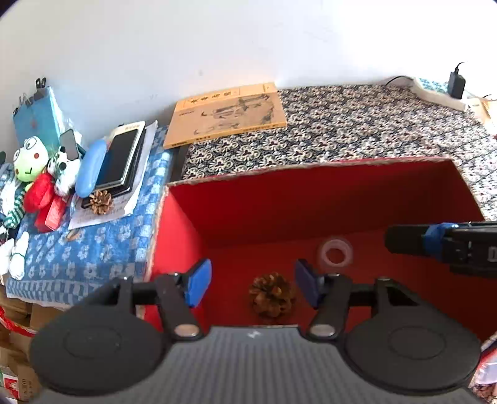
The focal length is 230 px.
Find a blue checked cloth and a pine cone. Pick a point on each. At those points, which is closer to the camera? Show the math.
Blue checked cloth: at (93, 252), depth: about 33.2 cm
Pine cone: at (272, 294), depth: about 20.8 cm
Compare the depths: 20.8 < 33.2
Closer to the camera: pine cone
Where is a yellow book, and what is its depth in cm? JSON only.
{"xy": [227, 115], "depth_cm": 44.4}
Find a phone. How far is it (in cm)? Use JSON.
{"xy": [121, 158], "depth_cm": 42.0}
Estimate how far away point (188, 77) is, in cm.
47.1
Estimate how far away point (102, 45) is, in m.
0.352
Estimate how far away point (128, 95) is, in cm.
47.9
